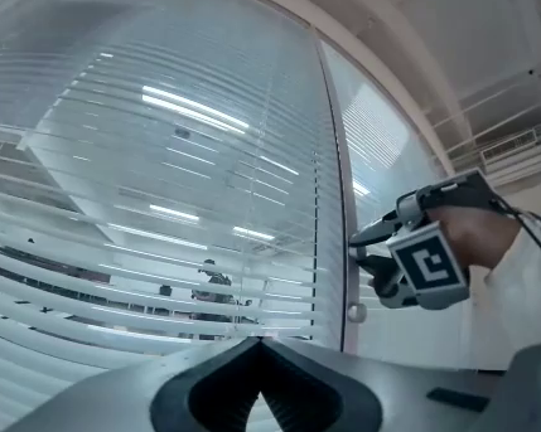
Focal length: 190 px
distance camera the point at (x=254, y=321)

19.6 centimetres

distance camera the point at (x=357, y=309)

24.8 centimetres

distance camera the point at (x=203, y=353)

6.9 centimetres

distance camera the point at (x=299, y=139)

34.7 centimetres

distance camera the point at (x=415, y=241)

13.0 centimetres

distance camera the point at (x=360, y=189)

40.6 centimetres

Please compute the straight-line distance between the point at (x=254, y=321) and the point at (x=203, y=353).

14.1 centimetres

